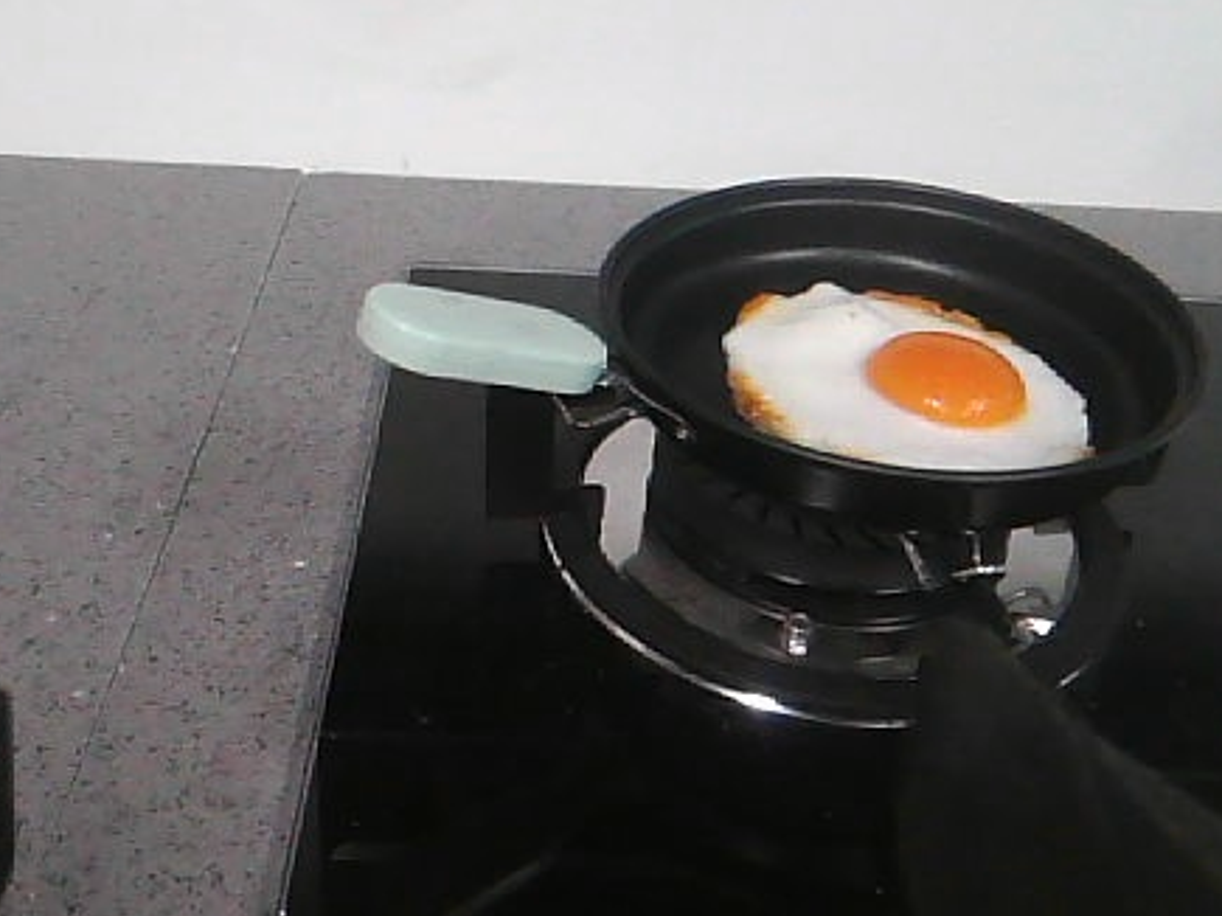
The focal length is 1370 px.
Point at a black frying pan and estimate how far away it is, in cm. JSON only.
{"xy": [995, 259], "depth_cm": 44.6}
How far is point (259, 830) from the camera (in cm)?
34.6
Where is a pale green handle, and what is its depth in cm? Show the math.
Position in the image: (428, 330)
Edges: (361, 320), (605, 360)
Size in the image = √((605 - 361)² + (360 - 320)²) = 247 px
Actual size ≈ 6.2 cm
Distance = focal length · actual size / size in the image = 1370 · 6.2 / 247 = 34.4 cm
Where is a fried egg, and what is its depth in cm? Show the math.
Position in the image: (877, 377)
Edges: (729, 355), (1085, 406)
Size in the image = √((1085 - 729)² + (406 - 355)²) = 360 px
Actual size ≈ 9.7 cm
Distance = focal length · actual size / size in the image = 1370 · 9.7 / 360 = 36.9 cm
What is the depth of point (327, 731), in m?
0.369
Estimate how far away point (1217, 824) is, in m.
0.079
